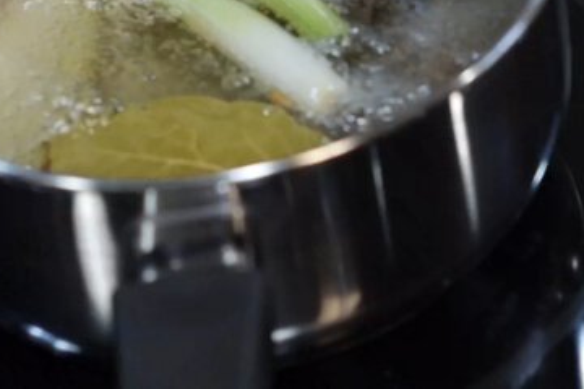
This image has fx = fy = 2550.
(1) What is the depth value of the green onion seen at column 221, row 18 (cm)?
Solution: The green onion seen at column 221, row 18 appears at a camera distance of 64.8 centimeters.
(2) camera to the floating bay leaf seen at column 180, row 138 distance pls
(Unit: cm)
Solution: The depth of the floating bay leaf seen at column 180, row 138 is 59.4 centimeters.
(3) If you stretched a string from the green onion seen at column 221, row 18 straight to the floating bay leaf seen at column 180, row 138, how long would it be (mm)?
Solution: A straight line from the green onion seen at column 221, row 18 to the floating bay leaf seen at column 180, row 138 would be 62 millimeters long.
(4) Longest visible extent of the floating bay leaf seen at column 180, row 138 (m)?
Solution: At its longest, the floating bay leaf seen at column 180, row 138 measures roughly 0.062 meters.
